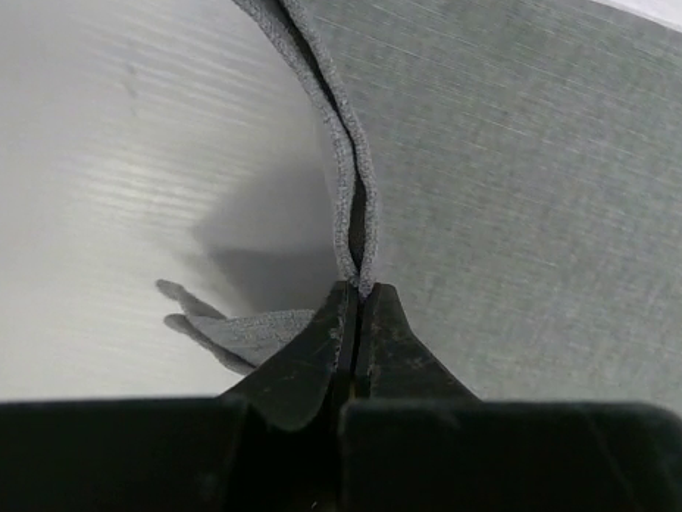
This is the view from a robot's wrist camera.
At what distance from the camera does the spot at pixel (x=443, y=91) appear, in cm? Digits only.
22.0
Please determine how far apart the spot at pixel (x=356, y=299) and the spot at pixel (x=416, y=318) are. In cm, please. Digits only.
13.4
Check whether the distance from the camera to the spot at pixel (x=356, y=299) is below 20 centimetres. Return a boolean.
True
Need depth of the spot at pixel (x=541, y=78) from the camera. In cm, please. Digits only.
22.0
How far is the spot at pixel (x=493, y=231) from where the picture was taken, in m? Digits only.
0.242
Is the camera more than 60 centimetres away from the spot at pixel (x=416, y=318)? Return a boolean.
False
